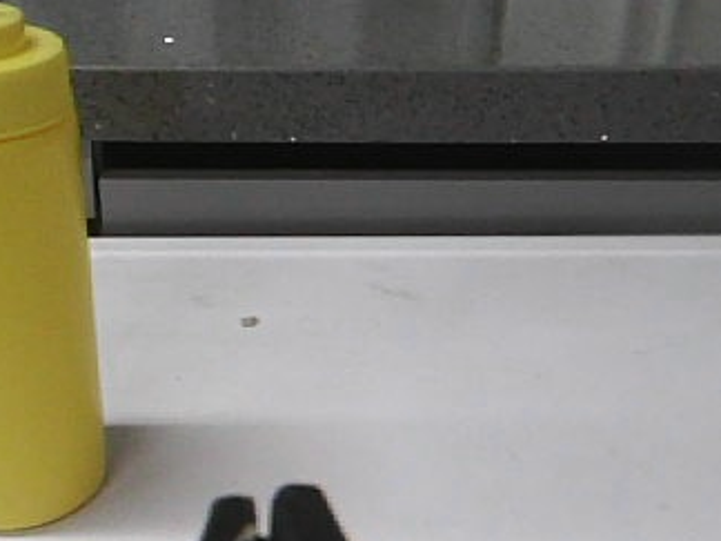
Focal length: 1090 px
**Question:** what is distance of the spot at pixel (x=637, y=355) to the camera
I need it in millimeters. No need to be exact.
**Answer:** 497 mm

**Question:** Tell me the distance from the viewpoint to the spot at pixel (x=595, y=174). I need it in millimeters. No need to be exact.
**Answer:** 604 mm

**Question:** Determine whether the spot at pixel (x=3, y=259) is positioned farther from the camera than the spot at pixel (x=626, y=290).
**Answer:** no

**Question:** Is the spot at pixel (x=619, y=388) nearer than 200 mm to the camera or not?
**Answer:** no

**Question:** Tell me the distance from the viewpoint to the spot at pixel (x=110, y=337). I need it in millimeters. No need to be exact.
**Answer:** 492 mm

**Question:** I want to know how far the spot at pixel (x=679, y=281) is from the camera. I need it in millimeters. No need to be exact.
**Answer:** 562 mm

